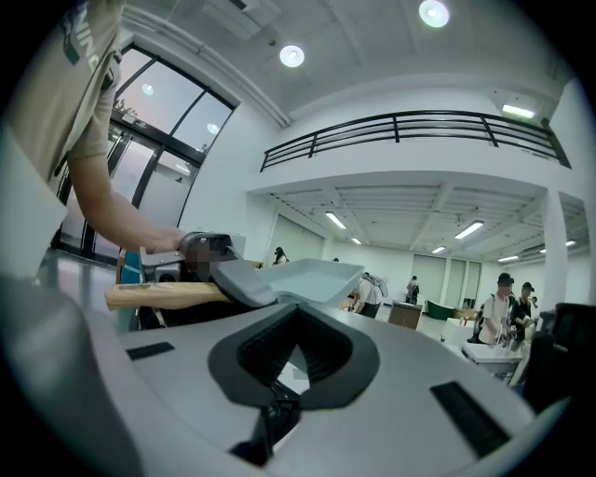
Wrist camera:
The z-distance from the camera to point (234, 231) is 3.22 m.
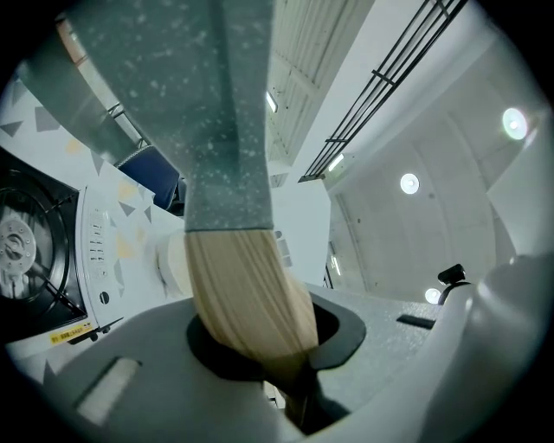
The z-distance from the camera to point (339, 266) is 7.05 m.
